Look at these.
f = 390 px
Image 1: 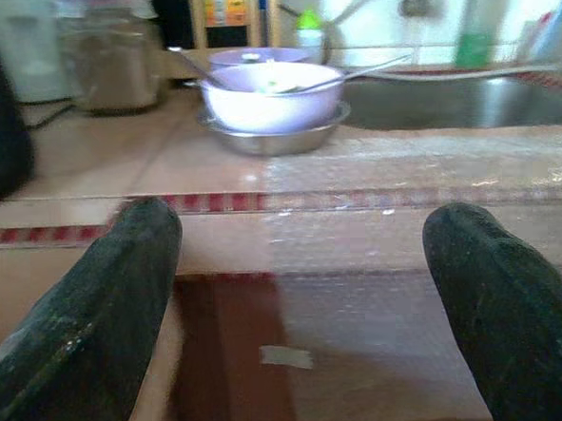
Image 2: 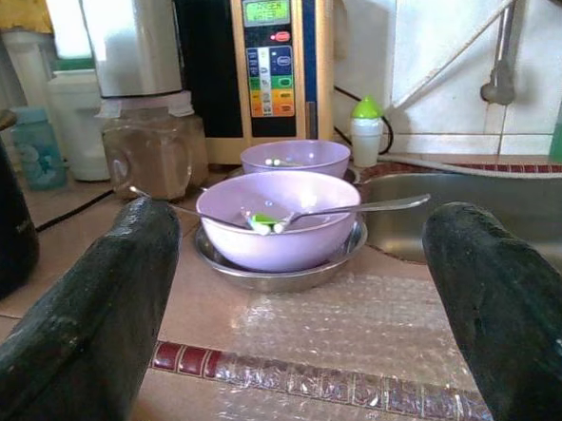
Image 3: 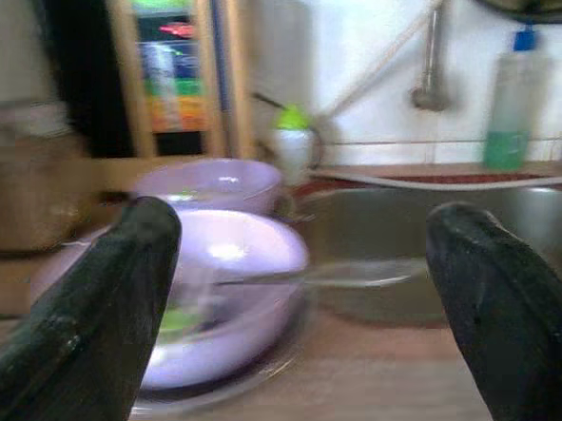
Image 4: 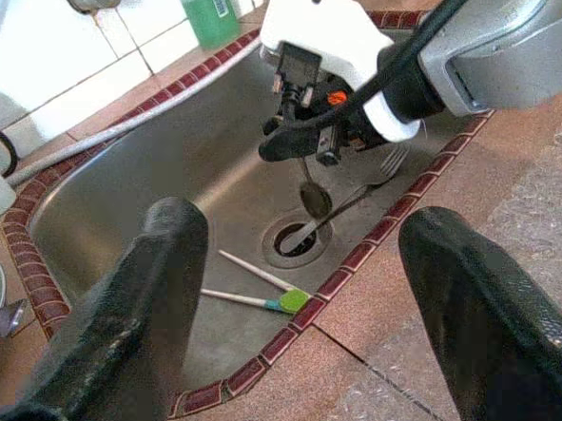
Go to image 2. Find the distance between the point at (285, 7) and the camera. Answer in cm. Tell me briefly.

It's 53 centimeters away.

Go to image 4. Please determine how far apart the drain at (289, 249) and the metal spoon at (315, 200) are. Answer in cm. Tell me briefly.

I get 7 centimeters.

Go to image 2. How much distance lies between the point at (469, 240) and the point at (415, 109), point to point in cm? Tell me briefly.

Looks like 67 centimeters.

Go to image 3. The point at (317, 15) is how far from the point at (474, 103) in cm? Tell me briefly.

Best guess: 28 centimeters.

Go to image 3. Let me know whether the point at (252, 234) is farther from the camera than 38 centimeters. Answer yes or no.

No

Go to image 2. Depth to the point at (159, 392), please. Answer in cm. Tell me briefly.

Close to 28 centimeters.

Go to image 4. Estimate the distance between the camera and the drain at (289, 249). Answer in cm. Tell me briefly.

About 43 centimeters.

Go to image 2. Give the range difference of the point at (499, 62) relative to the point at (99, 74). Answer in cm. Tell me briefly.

Something like 11 centimeters.

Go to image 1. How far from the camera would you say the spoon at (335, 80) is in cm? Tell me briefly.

38 centimeters, roughly.

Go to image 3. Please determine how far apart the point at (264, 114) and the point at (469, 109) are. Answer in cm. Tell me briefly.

Just about 33 centimeters.

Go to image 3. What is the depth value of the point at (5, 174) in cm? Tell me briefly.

Somewhere near 34 centimeters.

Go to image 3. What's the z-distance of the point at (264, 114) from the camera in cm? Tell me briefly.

About 61 centimeters from the camera.

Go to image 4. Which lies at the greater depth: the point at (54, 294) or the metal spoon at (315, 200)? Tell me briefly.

The metal spoon at (315, 200) is further.

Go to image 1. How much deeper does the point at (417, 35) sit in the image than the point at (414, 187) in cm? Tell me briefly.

That's about 45 centimeters.

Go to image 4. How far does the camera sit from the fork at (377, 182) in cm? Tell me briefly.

About 46 centimeters from the camera.

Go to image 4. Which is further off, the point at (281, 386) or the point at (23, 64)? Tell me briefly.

The point at (23, 64) is deeper.

